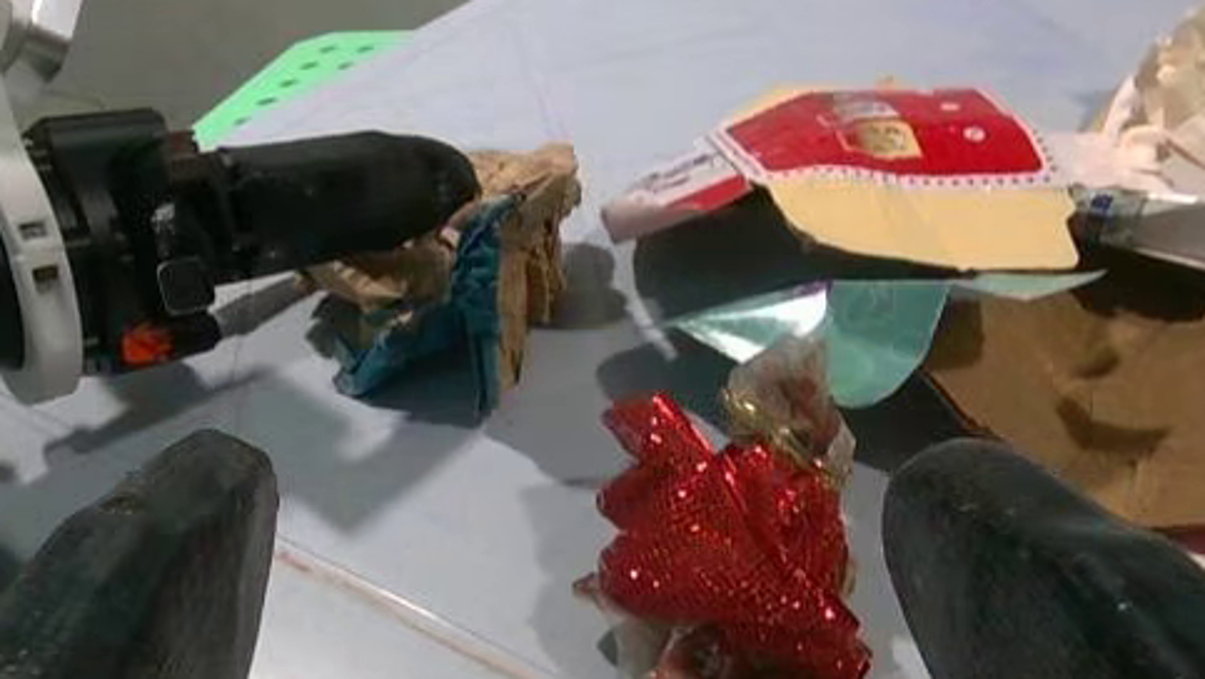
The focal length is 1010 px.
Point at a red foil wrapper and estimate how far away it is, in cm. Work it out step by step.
Location: (729, 552)
Edge pixels: (622, 608), (847, 563)
Apparent size = √((847 − 622)² + (608 − 563)²) = 229 px
True size ≈ 3.9 cm
Depth = focal length × true size / apparent size = 1010 × 3.9 / 229 = 17.2 cm
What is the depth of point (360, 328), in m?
0.297
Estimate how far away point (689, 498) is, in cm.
17.7
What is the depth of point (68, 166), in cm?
21.6
